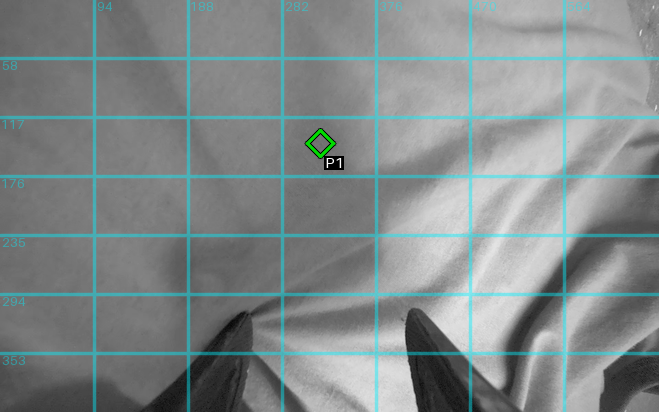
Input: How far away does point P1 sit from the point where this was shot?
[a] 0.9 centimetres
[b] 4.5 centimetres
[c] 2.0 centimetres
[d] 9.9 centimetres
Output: d
